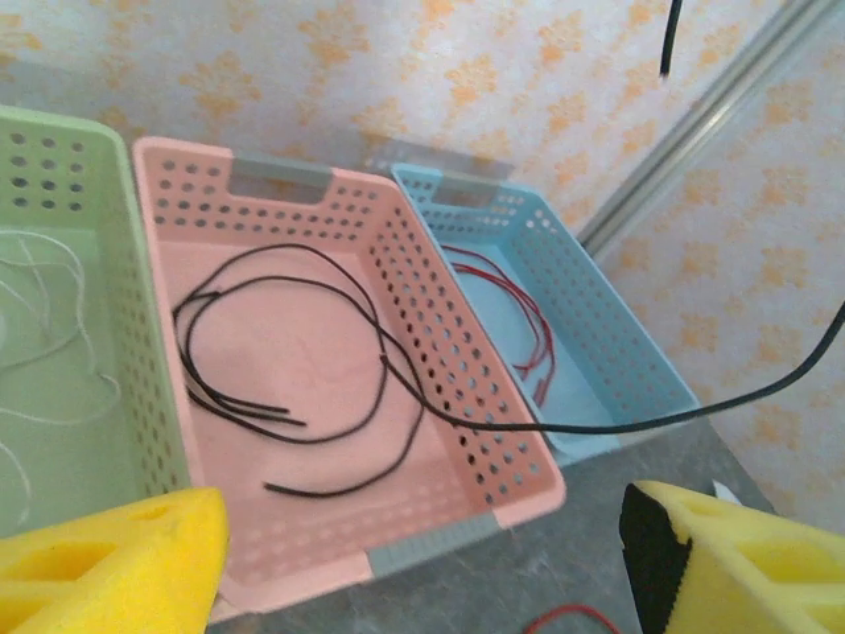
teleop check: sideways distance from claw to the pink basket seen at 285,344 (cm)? 10.2 cm to the left.
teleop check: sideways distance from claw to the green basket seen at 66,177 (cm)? 23.0 cm to the left.
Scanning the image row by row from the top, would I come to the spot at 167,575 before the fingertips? No.
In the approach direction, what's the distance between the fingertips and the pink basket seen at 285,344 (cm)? About 26.7 cm.
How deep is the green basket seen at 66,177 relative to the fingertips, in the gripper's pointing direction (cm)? About 26.5 cm.
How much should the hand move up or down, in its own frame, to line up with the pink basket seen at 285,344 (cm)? 11.2 cm down.
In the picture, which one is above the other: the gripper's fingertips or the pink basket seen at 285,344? The pink basket seen at 285,344.
